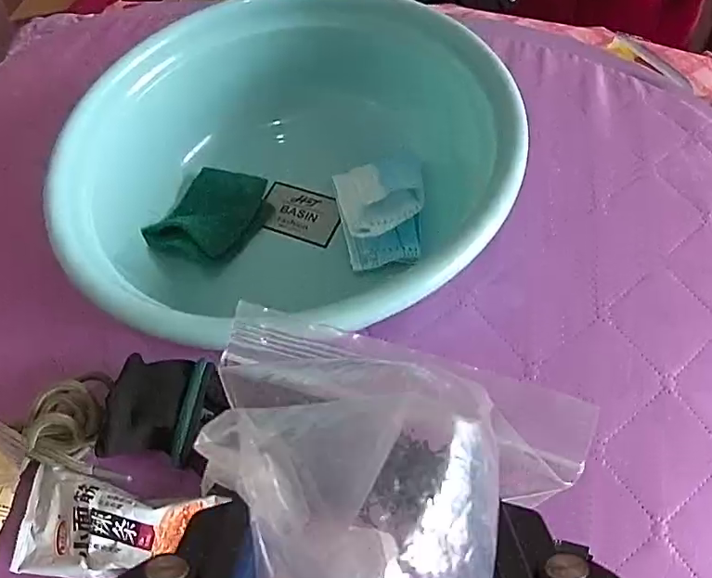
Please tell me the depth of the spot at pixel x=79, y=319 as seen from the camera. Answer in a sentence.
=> I'd estimate 35.5 centimeters.
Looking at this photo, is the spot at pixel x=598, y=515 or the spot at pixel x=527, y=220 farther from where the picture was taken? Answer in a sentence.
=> That would be the spot at pixel x=527, y=220.
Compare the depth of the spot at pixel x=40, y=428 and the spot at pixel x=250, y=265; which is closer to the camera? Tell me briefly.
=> The spot at pixel x=40, y=428, by the look of it.
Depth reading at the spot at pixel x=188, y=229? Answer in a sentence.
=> The spot at pixel x=188, y=229 sits about 35.0 centimeters away.
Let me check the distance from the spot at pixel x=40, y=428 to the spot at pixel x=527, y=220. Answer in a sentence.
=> They're about 32.7 centimeters apart.
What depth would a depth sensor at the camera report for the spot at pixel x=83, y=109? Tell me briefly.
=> 32.1 centimeters from the camera.
